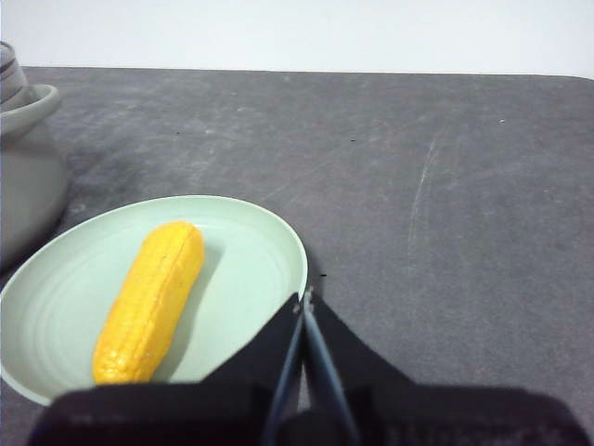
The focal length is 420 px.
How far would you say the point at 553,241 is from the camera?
342 millimetres

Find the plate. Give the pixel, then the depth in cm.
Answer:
(251, 252), 33.1 cm

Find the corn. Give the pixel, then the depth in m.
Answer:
[153,297], 0.249 m

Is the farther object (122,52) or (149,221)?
(122,52)

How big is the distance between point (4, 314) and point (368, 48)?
65.5cm

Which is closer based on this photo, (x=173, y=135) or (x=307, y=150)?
(x=307, y=150)

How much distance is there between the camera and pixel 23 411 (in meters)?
0.234

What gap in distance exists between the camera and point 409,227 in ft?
1.194

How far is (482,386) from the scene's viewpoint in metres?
0.239

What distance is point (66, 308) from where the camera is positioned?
288mm

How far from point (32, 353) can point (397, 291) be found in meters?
0.238

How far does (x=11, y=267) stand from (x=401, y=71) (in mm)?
644

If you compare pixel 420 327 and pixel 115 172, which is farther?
pixel 115 172

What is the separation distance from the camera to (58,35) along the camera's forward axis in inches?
31.62

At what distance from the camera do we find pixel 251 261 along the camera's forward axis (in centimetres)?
32.4

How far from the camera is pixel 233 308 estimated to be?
0.286 metres

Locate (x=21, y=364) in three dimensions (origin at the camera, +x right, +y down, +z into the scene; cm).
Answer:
(-16.3, 8.3, 24.2)

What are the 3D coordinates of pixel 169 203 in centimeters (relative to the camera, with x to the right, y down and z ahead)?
(-11.7, -1.6, 36.2)

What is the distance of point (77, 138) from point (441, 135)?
0.459m
